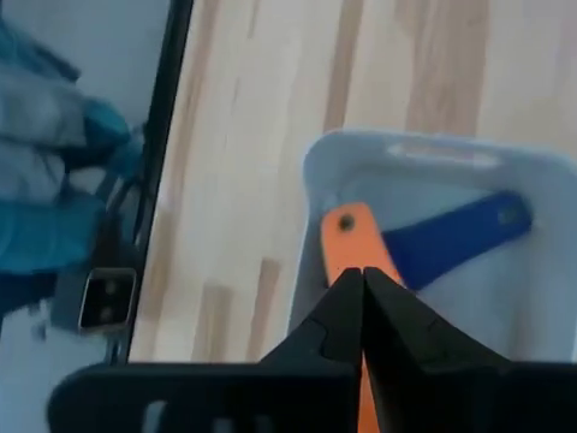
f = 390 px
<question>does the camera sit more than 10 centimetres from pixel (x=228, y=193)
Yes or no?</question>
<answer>yes</answer>
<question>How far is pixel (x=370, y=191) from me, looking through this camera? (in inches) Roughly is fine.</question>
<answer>11 inches</answer>
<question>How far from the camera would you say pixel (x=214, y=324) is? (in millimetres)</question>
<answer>299 millimetres</answer>
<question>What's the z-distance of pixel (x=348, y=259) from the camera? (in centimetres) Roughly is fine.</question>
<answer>21 centimetres</answer>
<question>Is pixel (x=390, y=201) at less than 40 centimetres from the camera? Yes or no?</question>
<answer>yes</answer>
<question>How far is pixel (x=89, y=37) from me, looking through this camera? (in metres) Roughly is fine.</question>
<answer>0.37 metres</answer>
